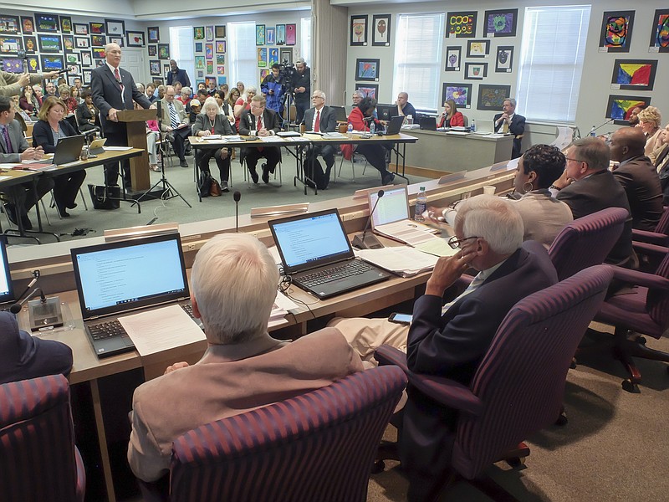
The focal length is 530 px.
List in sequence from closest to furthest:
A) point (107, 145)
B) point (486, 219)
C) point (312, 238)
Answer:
point (486, 219)
point (312, 238)
point (107, 145)

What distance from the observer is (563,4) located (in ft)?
25.9

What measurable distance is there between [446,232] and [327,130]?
516 centimetres

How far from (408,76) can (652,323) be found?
27.1ft

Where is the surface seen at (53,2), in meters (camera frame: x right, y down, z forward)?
(-6.58, -5.81, 12.51)

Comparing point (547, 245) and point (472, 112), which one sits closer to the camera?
point (547, 245)

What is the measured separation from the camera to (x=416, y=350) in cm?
172

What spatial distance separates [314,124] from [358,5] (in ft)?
11.2

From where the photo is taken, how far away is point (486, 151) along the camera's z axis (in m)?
7.41

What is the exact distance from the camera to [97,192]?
6.02m

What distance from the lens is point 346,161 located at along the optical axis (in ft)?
31.5

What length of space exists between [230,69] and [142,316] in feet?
40.6

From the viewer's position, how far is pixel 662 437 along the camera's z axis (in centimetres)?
246

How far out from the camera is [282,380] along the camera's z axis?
1.07 meters

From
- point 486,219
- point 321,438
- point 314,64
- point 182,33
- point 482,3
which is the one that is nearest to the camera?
point 321,438

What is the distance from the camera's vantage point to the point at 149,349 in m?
1.75

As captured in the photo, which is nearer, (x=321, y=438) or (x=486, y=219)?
(x=321, y=438)

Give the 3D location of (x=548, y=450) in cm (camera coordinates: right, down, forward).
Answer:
(93, 87, 233)

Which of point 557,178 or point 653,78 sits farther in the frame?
point 653,78

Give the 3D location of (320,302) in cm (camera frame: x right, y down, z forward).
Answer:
(-6, 21, 219)

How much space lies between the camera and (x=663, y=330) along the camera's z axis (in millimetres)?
2566

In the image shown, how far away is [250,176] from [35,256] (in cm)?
590

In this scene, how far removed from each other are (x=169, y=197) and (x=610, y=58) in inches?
252
